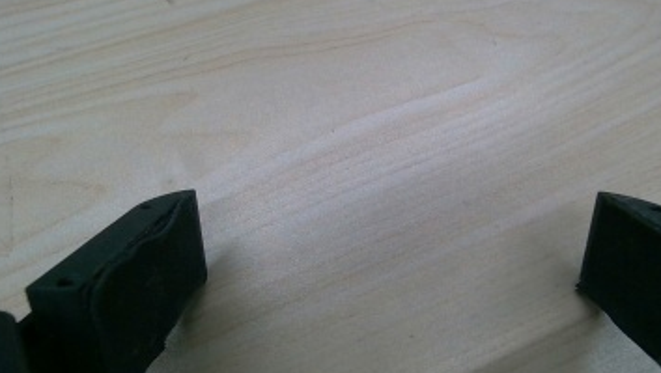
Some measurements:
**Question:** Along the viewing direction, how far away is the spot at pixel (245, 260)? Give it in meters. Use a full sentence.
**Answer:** Seen from the camera, the spot at pixel (245, 260) lies at a depth of 0.108 m.

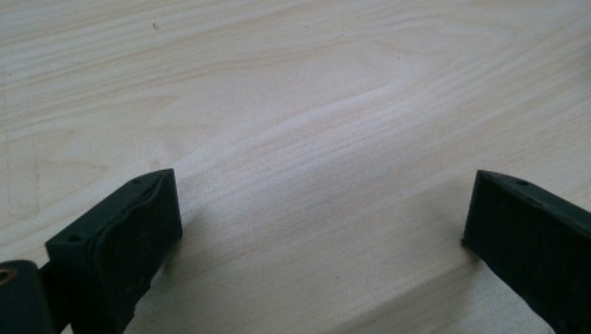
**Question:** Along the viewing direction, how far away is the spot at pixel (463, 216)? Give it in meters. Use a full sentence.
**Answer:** Seen from the camera, the spot at pixel (463, 216) lies at a depth of 0.107 m.

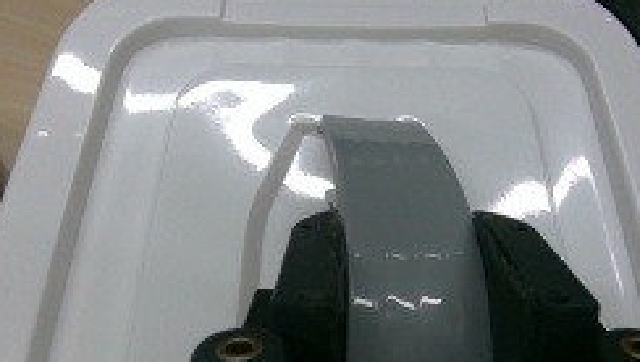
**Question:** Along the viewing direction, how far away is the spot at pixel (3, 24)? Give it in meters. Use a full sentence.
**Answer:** Seen from the camera, the spot at pixel (3, 24) lies at a depth of 0.431 m.

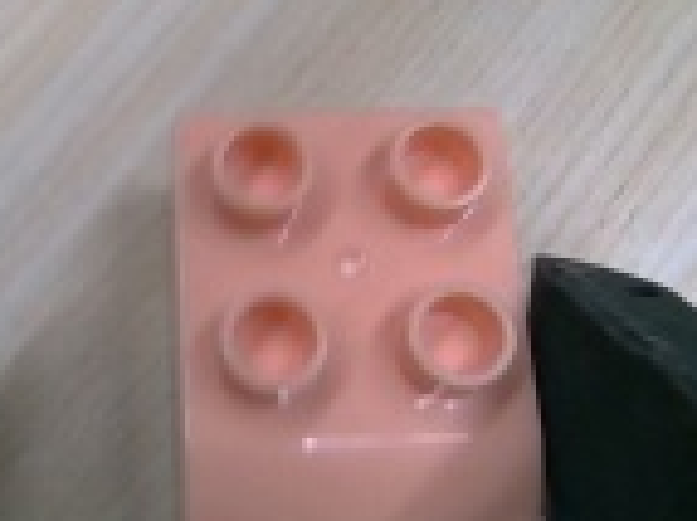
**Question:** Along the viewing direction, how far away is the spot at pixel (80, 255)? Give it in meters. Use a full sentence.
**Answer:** Seen from the camera, the spot at pixel (80, 255) lies at a depth of 0.115 m.

